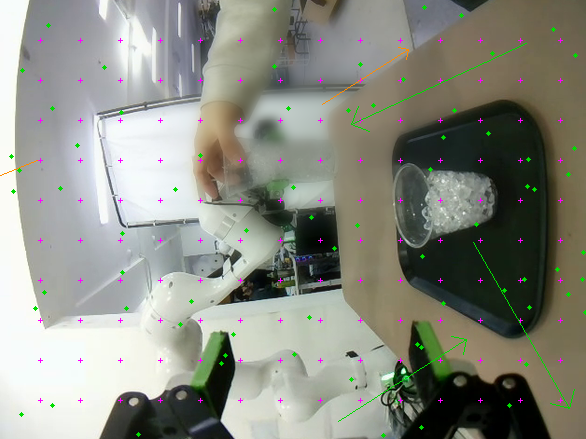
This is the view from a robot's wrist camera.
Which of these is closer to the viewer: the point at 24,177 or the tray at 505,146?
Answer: The tray at 505,146
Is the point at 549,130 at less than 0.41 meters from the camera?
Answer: Yes
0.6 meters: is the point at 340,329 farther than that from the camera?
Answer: Yes
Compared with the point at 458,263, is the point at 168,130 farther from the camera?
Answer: Yes
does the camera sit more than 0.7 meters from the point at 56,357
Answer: Yes
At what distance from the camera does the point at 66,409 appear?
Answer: ~1.121 meters
